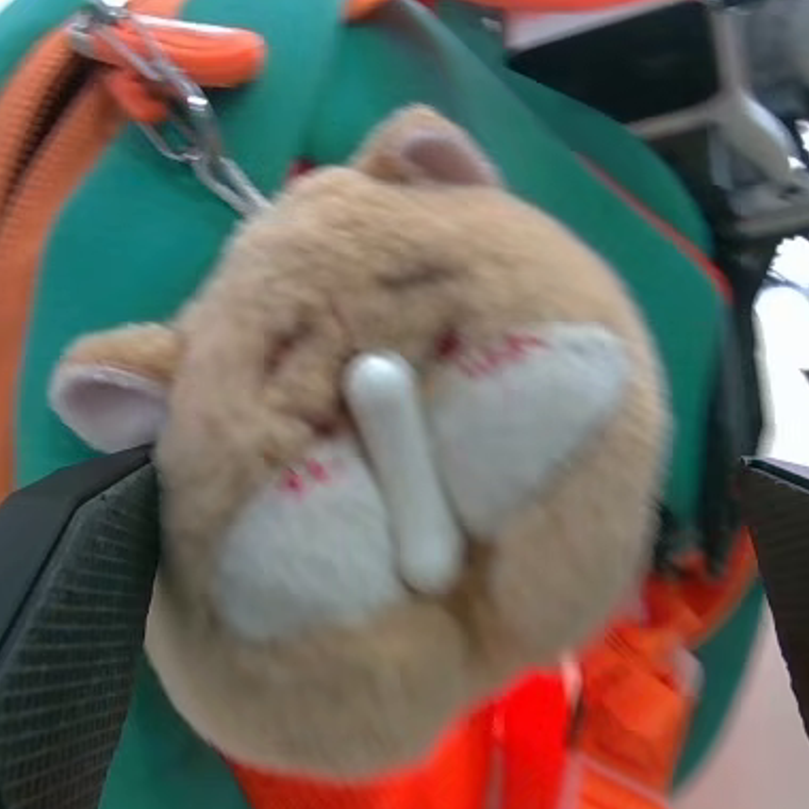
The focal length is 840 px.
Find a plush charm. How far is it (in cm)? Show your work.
Pixel: (401, 529)
Edge pixels: (228, 250), (521, 671)
Apparent size = √((521 - 228)² + (671 - 250)²) = 513 px
Physical size ≈ 6.0 cm
Depth = focal length × physical size / apparent size = 840 × 6.0 / 513 = 9.8 cm
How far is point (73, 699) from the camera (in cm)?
7.1
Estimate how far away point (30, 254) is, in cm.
11.8
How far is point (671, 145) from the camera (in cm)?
18.5
